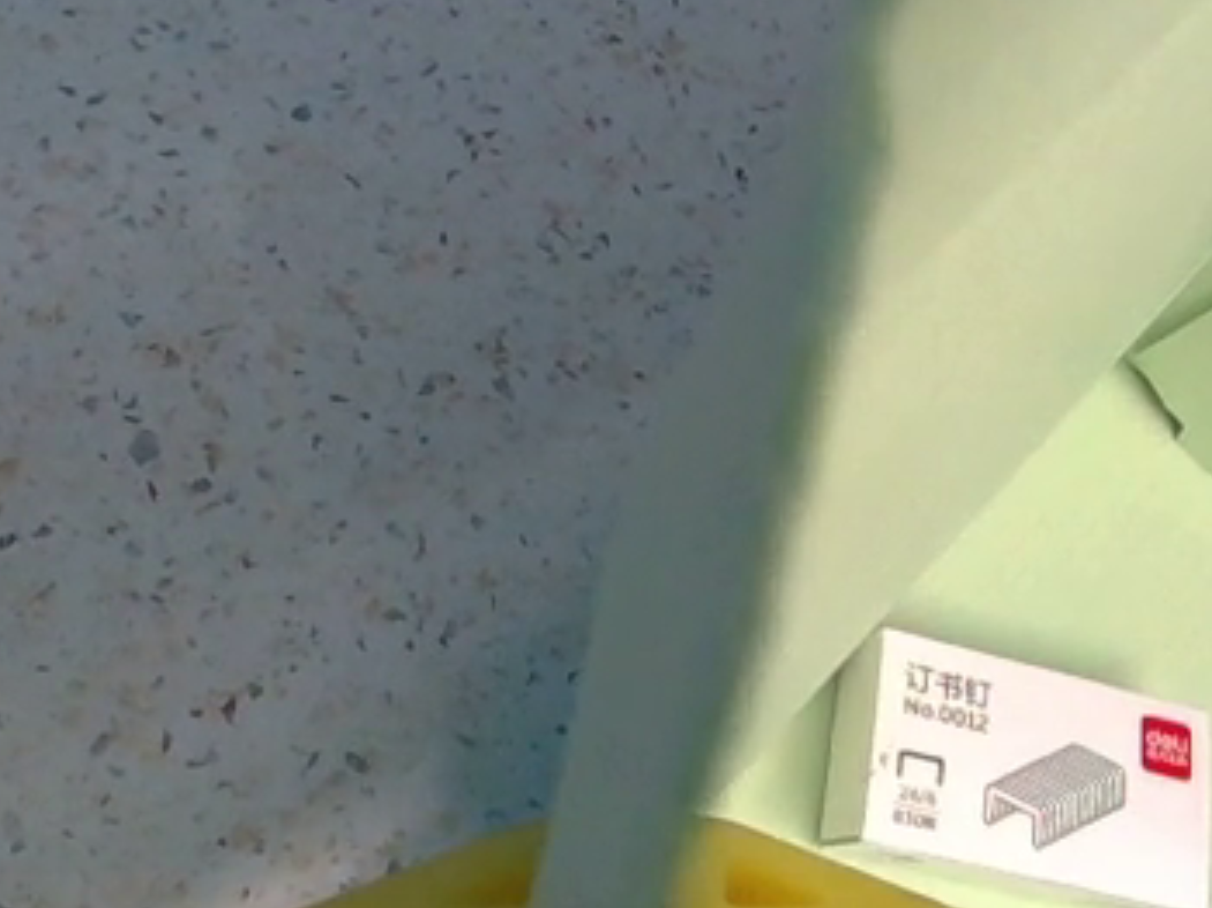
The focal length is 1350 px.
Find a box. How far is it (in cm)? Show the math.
Location: (992, 760)
Opposite edges: (831, 730), (1208, 805)
Apparent span = √((1208 − 831)² + (805 − 730)²) = 384 px
Actual span ≈ 5.7 cm
Depth = focal length × actual span ÷ apparent span = 1350 × 5.7 ÷ 384 = 20.0 cm
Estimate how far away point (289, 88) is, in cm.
22.3
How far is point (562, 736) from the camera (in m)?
0.196
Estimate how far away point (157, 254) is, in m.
0.206
